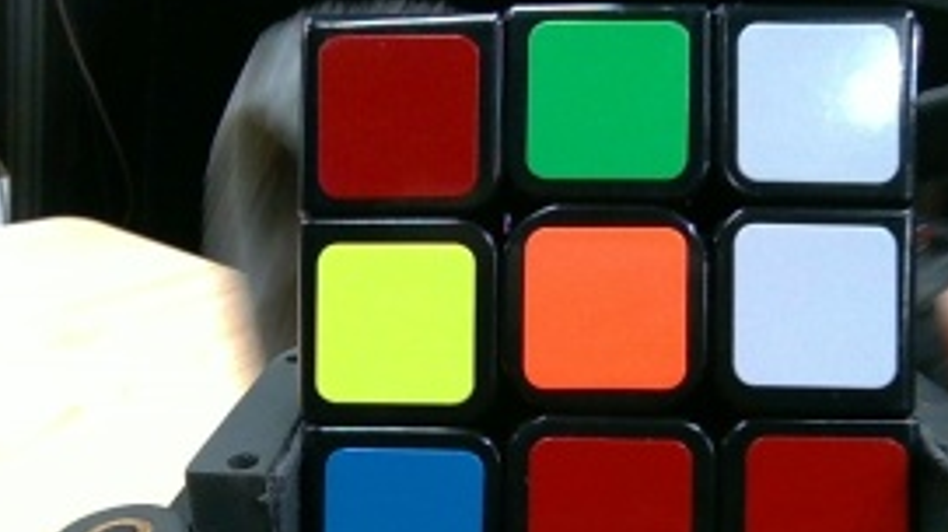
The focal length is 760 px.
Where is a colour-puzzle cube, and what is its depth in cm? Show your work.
Location: (606, 257)
Opposite edges: (302, 311), (907, 311)
Apparent size = 907 - 302 = 605 px
Real size ≈ 6.3 cm
Depth = focal length · real size / apparent size = 760 · 6.3 / 605 = 7.9 cm
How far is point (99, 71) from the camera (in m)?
1.35
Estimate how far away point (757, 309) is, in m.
0.08
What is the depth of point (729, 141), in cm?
7.7
